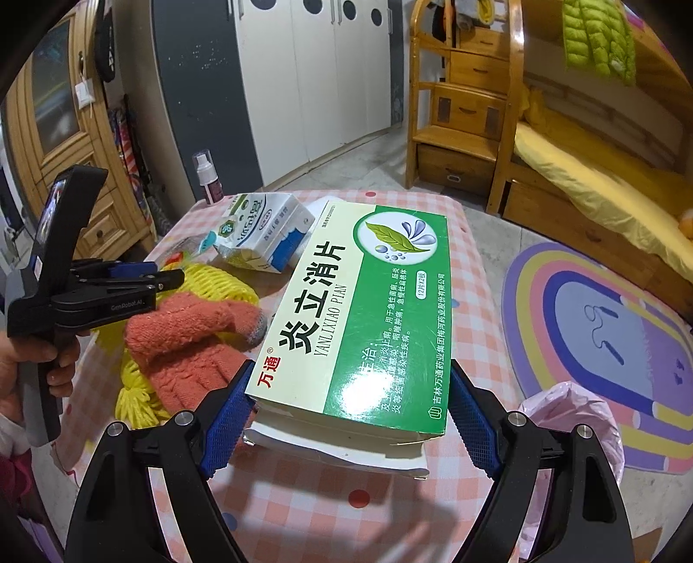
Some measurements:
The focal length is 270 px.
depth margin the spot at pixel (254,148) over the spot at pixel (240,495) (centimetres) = 96.0
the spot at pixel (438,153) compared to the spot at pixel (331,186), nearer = spot at pixel (438,153)
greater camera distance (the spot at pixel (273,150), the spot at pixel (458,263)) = spot at pixel (273,150)
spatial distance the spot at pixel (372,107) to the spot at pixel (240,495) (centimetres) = 227.7
